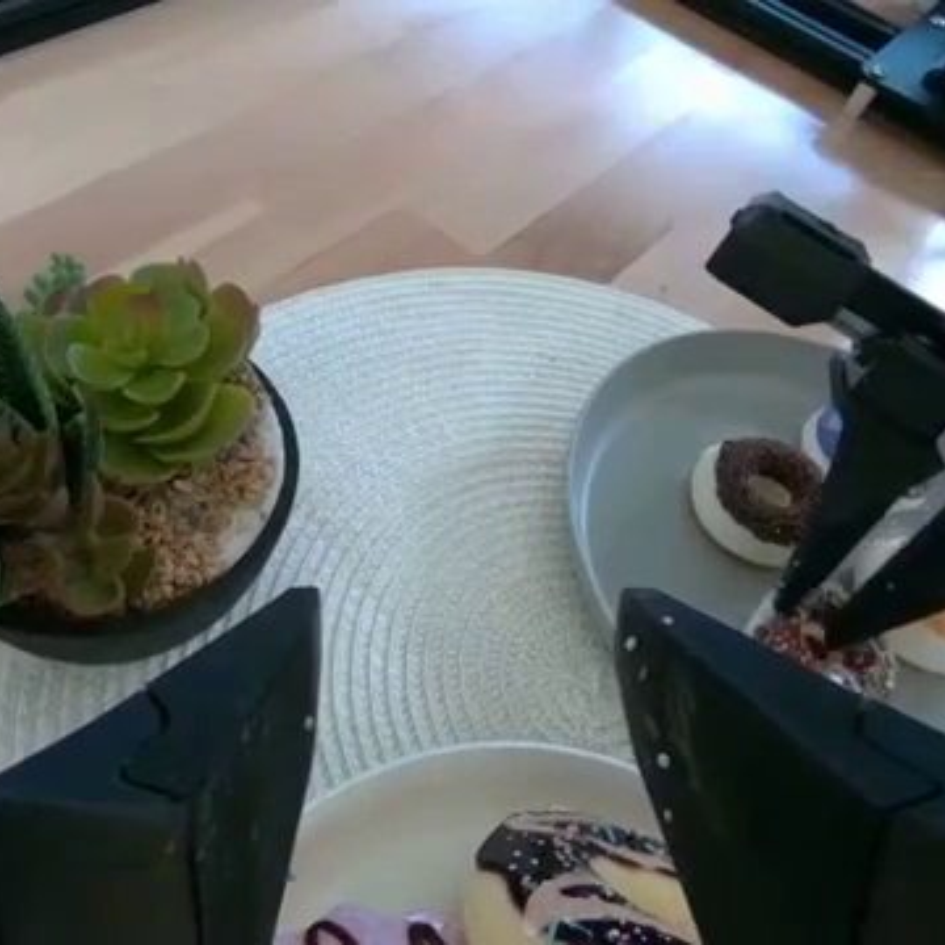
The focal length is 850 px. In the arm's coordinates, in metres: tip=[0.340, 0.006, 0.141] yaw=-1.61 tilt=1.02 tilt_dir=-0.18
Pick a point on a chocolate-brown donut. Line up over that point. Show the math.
Chocolate-brown donut: pixel (759, 458)
Going straight down, the gripper lands at: (291, 873)
Offset right in the image ≈ 0.161 m
Offset up in the image ≈ 0.143 m
Image right, in the arm's axes = (cos(yaw), sin(yaw)) = (cos(-1.61), sin(-1.61)) = (-0.039, -0.999)
Image up, in the arm's axes = (-sin(yaw), cos(yaw)) = (0.999, -0.039)
Move = offset right × image right + offset up × image up = 0.161 × (-0.039, -0.999) + 0.143 × (0.999, -0.039) = (0.137, -0.166) m
Goal = tip + move = (0.340, 0.006) + (0.137, -0.166) = (0.477, -0.160) m
Distance to move = √(0.137² + (-0.166)²) = 0.215 m
Lined up to begin with (within 0.02 m)? 0.215 ≥ 0.02, so no
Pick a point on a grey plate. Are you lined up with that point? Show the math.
Grey plate: pixel (717, 384)
Going straight down, the gripper lands at: (291, 873)
Offset right in the image ≈ 0.166 m
Offset up in the image ≈ 0.194 m
Image right, in the arm's axes = (cos(yaw), sin(yaw)) = (cos(-1.61), sin(-1.61)) = (-0.039, -0.999)
Image up, in the arm's axes = (-sin(yaw), cos(yaw)) = (0.999, -0.039)
Move = offset right × image right + offset up × image up = 0.166 × (-0.039, -0.999) + 0.194 × (0.999, -0.039) = (0.187, -0.173) m
Goal = tip + move = (0.340, 0.006) + (0.187, -0.173) = (0.527, -0.167) m
Distance to move = √(0.187² + (-0.173)²) = 0.255 m
Lined up (within 0.02 m)? 0.255 ≥ 0.02, so no
